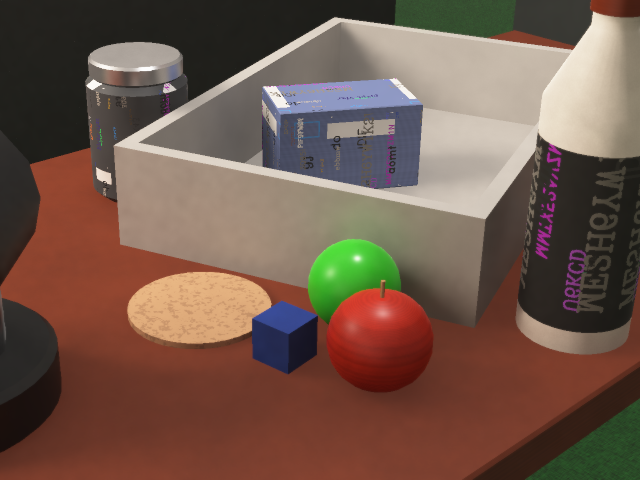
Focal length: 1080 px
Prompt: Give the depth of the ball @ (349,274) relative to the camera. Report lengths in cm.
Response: Approximately 62.9 centimeters

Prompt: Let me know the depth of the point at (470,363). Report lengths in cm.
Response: Approximately 63.3 centimeters

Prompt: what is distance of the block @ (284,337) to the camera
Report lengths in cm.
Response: Approximately 60.9 centimeters

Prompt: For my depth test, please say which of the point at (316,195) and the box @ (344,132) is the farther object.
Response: The box @ (344,132)

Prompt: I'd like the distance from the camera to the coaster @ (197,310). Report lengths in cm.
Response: Approximately 67.3 centimeters

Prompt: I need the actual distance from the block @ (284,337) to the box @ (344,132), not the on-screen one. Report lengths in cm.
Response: Approximately 25.7 centimeters

